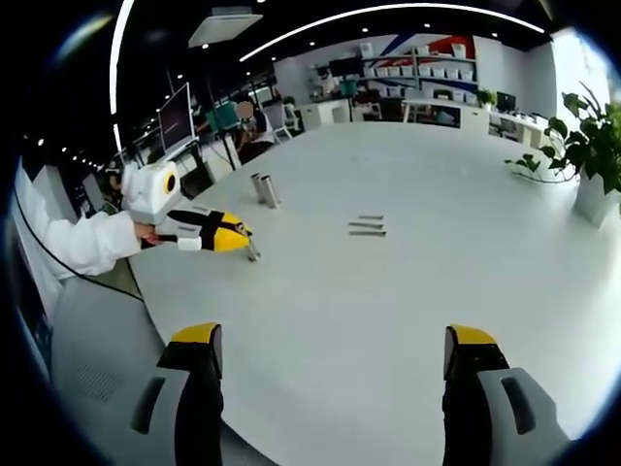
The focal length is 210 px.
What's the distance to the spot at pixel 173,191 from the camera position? Maybe 21.2cm.
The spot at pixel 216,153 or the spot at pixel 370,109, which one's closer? The nearer one is the spot at pixel 216,153.
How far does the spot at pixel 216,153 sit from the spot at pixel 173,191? Roughly 214.1cm.
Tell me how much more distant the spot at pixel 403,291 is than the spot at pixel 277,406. Roughly 7.2cm farther from the camera.
